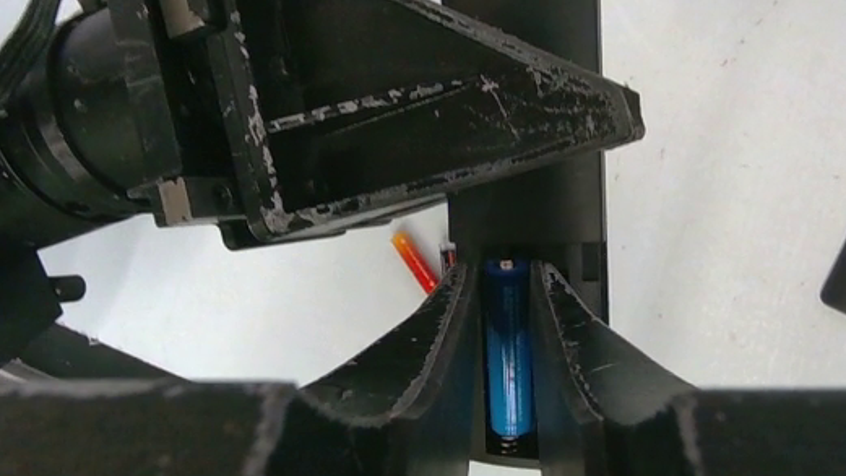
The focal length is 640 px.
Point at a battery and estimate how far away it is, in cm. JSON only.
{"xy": [505, 281], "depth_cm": 14.3}
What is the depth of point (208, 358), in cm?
39.3
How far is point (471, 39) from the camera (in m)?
0.150
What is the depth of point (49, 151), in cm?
17.0
